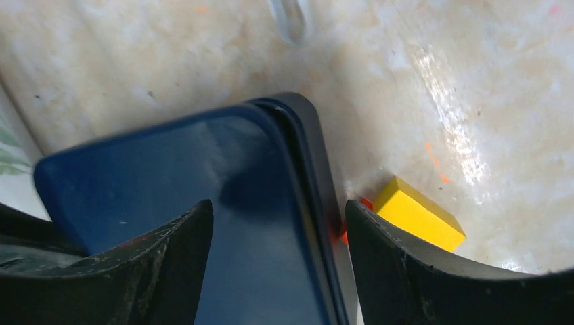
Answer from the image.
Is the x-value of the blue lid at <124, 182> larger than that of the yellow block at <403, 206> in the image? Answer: No
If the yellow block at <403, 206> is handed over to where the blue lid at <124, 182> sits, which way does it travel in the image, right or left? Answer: Left
